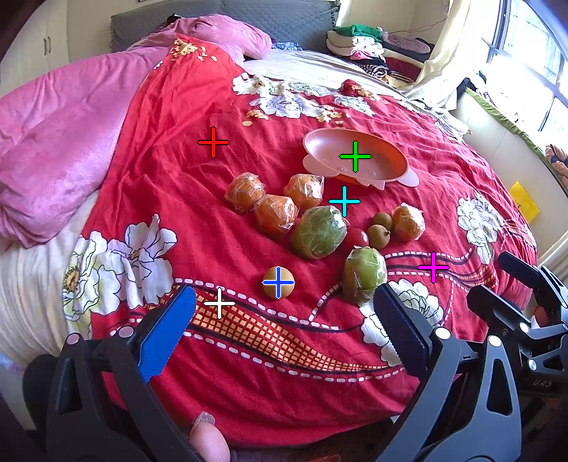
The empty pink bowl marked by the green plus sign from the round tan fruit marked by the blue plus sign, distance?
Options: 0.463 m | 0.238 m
0.238 m

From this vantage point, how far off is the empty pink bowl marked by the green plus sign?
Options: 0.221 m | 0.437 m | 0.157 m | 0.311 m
0.311 m

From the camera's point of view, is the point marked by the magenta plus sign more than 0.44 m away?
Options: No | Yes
No

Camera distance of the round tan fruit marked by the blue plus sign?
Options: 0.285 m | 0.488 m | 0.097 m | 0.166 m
0.166 m

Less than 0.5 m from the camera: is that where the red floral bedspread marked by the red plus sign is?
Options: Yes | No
Yes

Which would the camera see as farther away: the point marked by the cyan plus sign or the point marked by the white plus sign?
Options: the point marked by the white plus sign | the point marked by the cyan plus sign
the point marked by the cyan plus sign

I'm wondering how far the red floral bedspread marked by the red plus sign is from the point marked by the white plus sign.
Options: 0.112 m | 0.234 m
0.234 m

